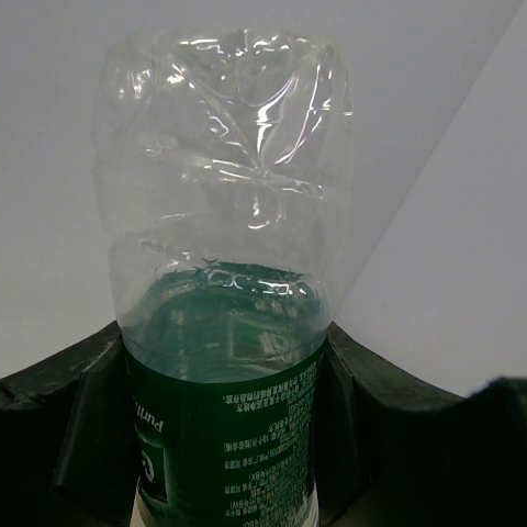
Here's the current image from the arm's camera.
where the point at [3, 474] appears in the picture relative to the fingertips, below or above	below
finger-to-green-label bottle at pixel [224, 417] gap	6.4 centimeters
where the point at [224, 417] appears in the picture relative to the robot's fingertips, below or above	below
